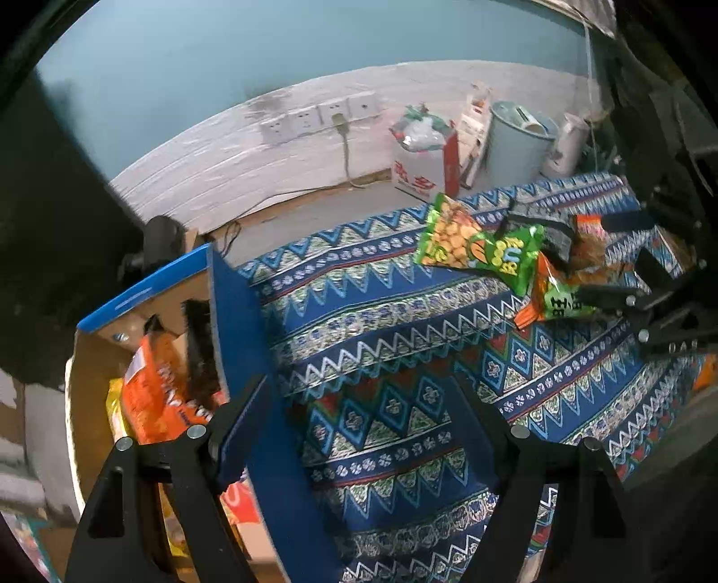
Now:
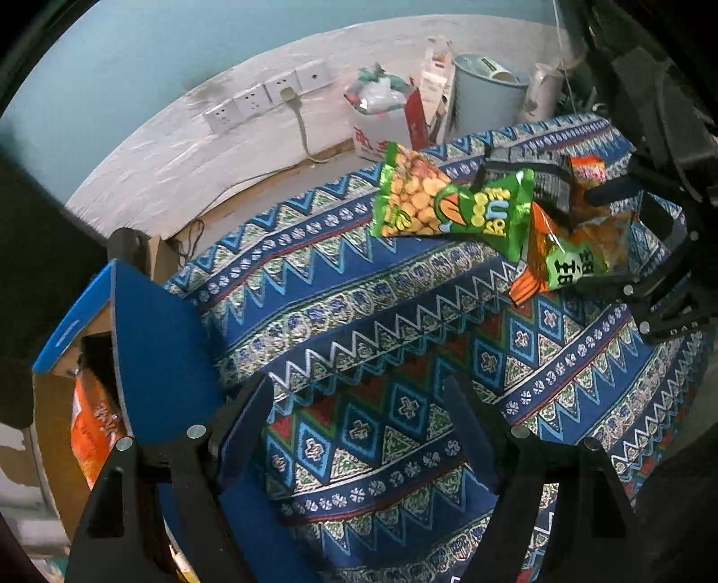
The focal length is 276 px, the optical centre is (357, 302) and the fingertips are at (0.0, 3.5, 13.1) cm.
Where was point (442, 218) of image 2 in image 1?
[470, 256]
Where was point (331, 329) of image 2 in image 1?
[379, 329]
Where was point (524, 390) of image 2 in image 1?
[519, 395]
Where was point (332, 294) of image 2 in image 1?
[381, 303]
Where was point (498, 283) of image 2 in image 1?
[507, 311]
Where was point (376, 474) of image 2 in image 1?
[402, 443]
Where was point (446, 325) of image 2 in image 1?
[464, 338]
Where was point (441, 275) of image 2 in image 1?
[464, 299]
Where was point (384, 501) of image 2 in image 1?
[406, 466]
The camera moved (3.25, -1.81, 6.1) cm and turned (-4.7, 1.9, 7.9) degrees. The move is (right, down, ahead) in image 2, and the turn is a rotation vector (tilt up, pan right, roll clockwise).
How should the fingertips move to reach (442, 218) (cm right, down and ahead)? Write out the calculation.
Same point in image 1: (470, 256)
Lens distortion: too large to triangulate
Depth by eye ≈ 18.8 cm
Right of the camera ≈ 6.2 cm
Down from the camera ≈ -6.1 cm
From the fingertips = (right, down, depth) − fingertips = (6.2, -6.1, 18.8) − (0.0, 3.5, 13.1) = (6.2, -9.6, 5.7) cm
If I closed now, would that point be between the fingertips? no
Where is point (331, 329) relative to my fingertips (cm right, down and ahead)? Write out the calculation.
Same point in image 1: (379, 329)
Lens distortion: small
With the camera's turn undone = (379, 329) rotated by (4.7, -1.9, -7.9) degrees = (372, 304)
Disparity in x = 372 − 331 = 41 px
Pixels from centre = 372 − 357 = 15 px
Depth = (focal length × move right − pixels from centre × move ahead) / disparity = (276 × 3.25 − 15 × 6.1) / 41 = (897 − 91.5) / 41 = 805.5 / 41 = 19.6 cm
Right of the camera = (x − centre x) × depth / focal length = (331 − 357) × 19.6 / 276 = -1.8 cm
Down from the camera = (y − centre y) × depth / focal length = (329 − 302) × 19.6 / 276 = 1.9 cm
From the fingertips = (right, down, depth) − fingertips = (-1.8, 1.9, 19.6) − (0.0, 3.5, 13.1) = (-1.8, -1.6, 6.5) cm
If I closed now, would that point be between the fingertips? no
